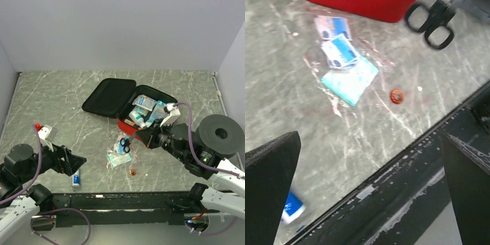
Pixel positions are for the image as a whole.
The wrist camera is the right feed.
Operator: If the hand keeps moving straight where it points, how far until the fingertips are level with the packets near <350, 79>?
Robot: Around 216 millimeters
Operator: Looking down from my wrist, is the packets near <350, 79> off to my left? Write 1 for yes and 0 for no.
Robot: 1
